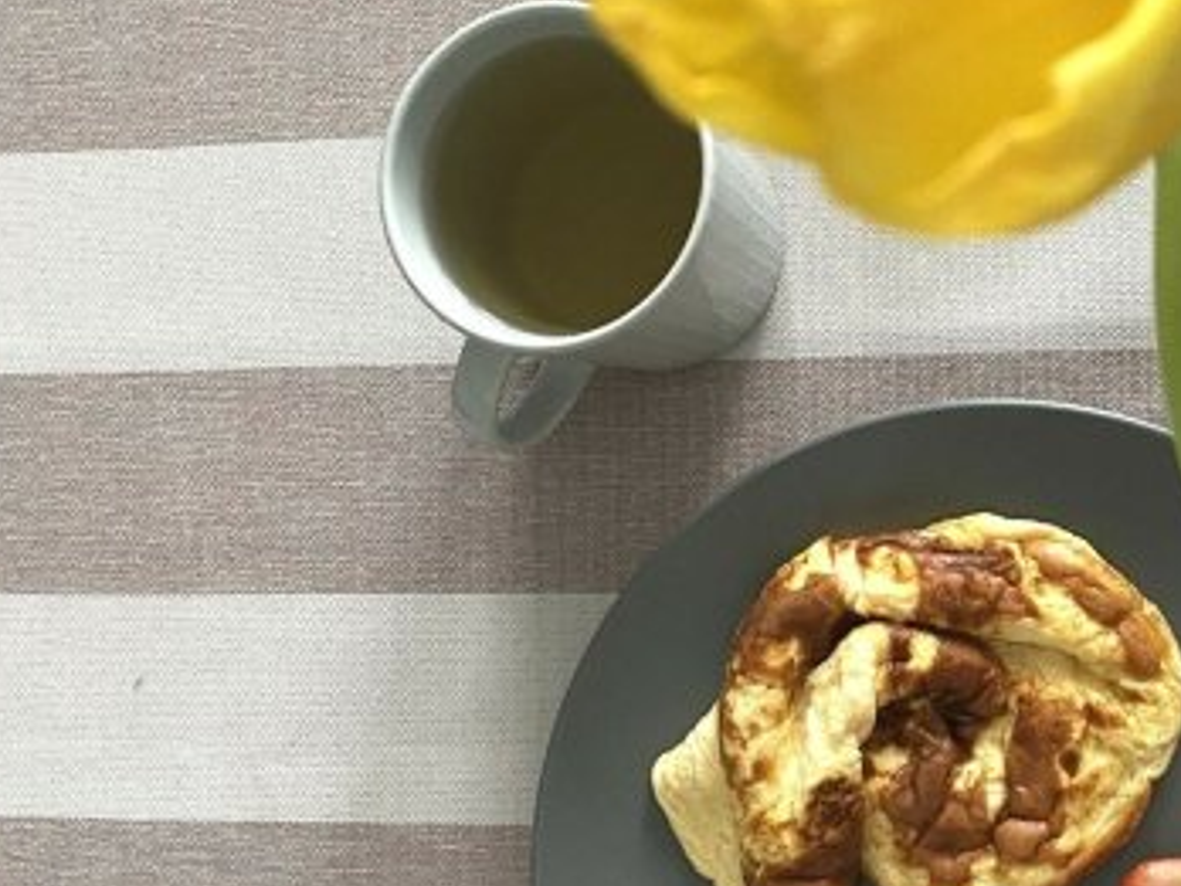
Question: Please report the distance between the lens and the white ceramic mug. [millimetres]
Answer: 874 millimeters.

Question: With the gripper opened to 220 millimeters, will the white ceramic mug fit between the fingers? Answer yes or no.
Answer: Yes.

